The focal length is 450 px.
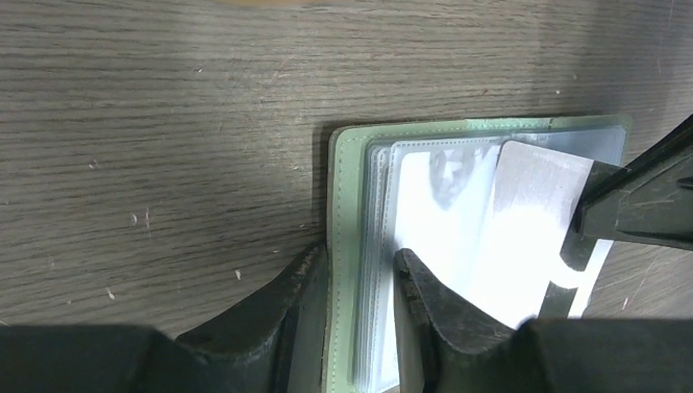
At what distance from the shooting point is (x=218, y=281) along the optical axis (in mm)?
137

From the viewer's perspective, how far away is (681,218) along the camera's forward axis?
0.155 m

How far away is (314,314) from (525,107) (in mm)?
123

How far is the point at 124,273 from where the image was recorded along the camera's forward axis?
12.3 centimetres

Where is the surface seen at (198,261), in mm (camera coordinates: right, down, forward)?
(-43, 19, 132)

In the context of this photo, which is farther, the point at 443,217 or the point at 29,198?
the point at 443,217

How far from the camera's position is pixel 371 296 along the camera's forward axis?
15.7cm

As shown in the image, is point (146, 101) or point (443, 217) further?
point (443, 217)

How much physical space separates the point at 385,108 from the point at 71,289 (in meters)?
0.103

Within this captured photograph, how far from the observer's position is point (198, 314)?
5.38 inches

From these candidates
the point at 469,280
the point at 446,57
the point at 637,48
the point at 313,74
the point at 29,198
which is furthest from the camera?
the point at 637,48

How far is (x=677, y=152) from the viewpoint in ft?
0.490

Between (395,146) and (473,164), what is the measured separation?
35 mm

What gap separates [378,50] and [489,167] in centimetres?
6.2

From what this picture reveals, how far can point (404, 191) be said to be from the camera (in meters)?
0.151

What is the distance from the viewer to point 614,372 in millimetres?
31

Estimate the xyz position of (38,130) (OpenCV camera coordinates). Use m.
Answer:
(-0.070, -0.015, 0.105)

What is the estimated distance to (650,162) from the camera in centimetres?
15.7

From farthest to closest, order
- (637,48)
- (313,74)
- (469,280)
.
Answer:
(637,48)
(469,280)
(313,74)

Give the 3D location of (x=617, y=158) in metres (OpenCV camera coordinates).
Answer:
(0.133, -0.018, 0.215)

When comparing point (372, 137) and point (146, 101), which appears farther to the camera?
point (372, 137)

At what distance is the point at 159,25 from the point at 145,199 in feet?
0.144

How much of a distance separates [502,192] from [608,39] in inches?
3.52
